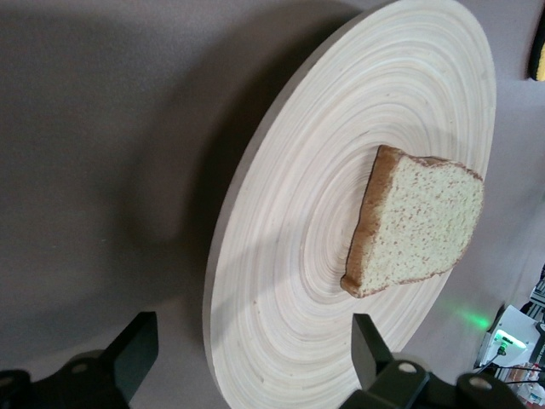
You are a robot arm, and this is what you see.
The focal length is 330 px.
The gripper is lined up with the plate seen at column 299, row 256 once it moves 2.6 centimeters right and 2.5 centimeters up.
Straight-line range from the fingertips to the bread: 18.2 centimeters.
Moving straight along its axis, the tool tip reaches the level of the plate after 5.9 centimeters.
